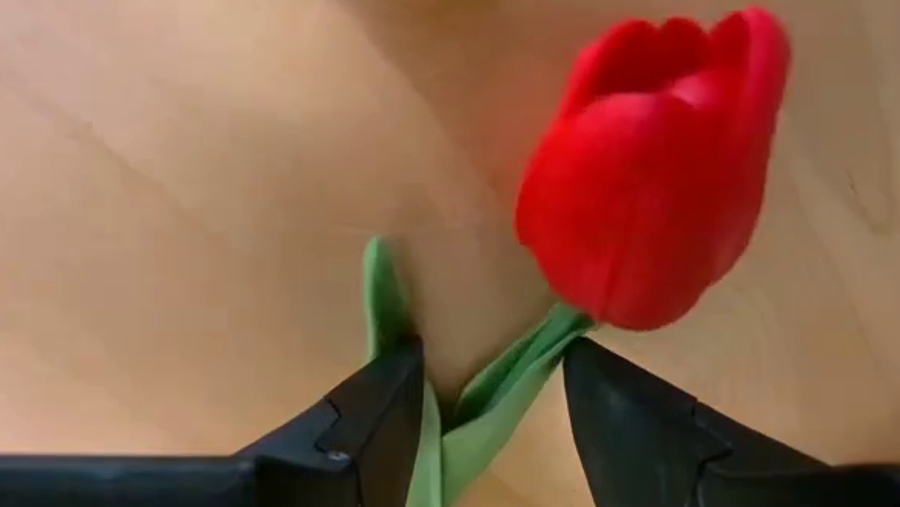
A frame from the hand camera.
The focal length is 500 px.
1. Per the end effector's camera, does it need to go up or down to point at the red tulip @ [654, 159]?
up
2. Exercise: find the lateral displacement from the fingertips to the red tulip @ [654, 159]. [meters]
right: 0.017
